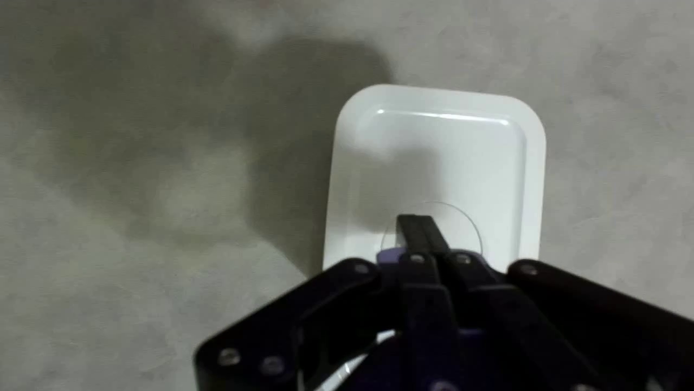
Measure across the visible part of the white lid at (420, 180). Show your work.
True size ≈ 10.6 cm
Edge pixels: (330, 174), (543, 190)
Size in the image = √((543 − 330)² + (190 − 174)²) = 214 px
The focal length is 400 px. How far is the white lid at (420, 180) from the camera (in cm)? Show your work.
Depth = focal length × true size / size in the image = 400 × 10.6 / 214 = 19.8 cm
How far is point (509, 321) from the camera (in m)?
0.091
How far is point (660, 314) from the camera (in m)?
0.101
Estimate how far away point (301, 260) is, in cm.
35.0
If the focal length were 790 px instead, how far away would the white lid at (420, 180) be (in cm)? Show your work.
Depth = focal length × true size / size in the image = 790 × 10.6 / 214 = 39.1 cm
